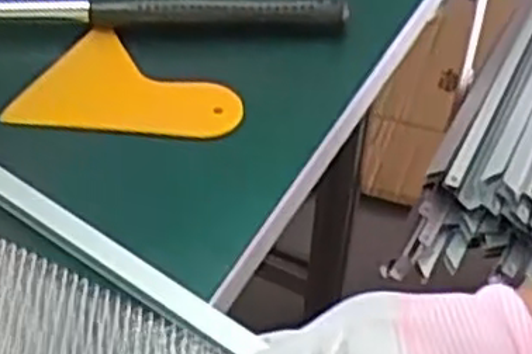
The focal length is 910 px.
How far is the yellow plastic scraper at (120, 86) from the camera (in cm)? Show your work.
Edge pixels: (11, 100), (243, 119)
Real span: about 11.3 cm
Span in pixels = sqrt((243 - 11)^2 + (119 - 100)^2) = 233 px
Depth = focal length * real span / span in pixels = 910 * 11.3 / 233 = 44.1 cm
